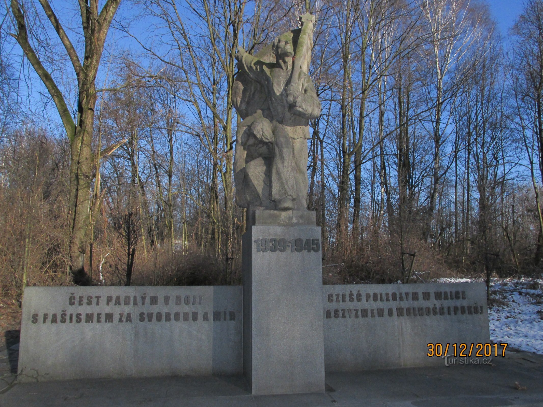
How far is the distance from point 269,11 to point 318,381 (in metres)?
14.2

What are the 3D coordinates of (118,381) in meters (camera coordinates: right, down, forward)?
(-1.94, 2.26, 5.08)

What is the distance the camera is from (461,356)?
20.0 feet

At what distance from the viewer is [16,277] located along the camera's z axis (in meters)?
10.5

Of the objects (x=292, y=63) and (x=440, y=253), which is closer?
(x=292, y=63)

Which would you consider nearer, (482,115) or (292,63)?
(292,63)

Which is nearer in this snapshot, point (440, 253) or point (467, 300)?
point (467, 300)

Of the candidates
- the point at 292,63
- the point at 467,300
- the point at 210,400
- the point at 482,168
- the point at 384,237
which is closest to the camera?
the point at 210,400

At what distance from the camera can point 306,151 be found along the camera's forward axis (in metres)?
5.49

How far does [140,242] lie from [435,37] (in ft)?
61.5

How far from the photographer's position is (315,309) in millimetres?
4754

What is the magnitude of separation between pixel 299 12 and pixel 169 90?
24.3 feet

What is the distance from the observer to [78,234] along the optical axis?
10547mm

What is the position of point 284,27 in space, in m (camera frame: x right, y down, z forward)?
(0.52, -6.93, 15.81)

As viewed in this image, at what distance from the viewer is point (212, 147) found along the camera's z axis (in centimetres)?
1526

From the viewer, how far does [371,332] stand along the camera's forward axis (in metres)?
5.91

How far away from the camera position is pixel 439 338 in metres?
6.11

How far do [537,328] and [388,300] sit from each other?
16.8 ft

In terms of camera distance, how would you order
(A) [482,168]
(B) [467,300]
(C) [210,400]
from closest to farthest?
(C) [210,400], (B) [467,300], (A) [482,168]

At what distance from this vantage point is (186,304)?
218 inches

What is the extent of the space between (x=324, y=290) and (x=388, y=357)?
135 cm

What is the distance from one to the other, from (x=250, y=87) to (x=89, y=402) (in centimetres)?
428

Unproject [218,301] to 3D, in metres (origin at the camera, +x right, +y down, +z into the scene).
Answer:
(-0.73, 1.36, 5.55)
